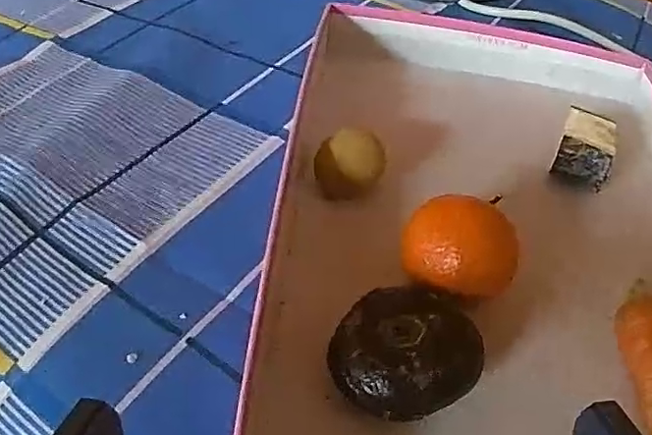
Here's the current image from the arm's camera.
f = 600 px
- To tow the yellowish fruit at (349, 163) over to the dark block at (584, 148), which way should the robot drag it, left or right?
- Right
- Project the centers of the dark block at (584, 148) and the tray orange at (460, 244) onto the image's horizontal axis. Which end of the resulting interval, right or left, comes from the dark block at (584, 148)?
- Right
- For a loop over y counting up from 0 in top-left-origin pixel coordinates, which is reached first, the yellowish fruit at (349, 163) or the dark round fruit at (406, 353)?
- The yellowish fruit
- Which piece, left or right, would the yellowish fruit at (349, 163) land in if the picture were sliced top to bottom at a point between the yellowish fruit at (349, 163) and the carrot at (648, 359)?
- Left
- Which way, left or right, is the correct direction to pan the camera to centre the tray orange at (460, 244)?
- Right
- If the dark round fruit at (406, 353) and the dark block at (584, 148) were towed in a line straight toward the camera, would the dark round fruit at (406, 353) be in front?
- Yes
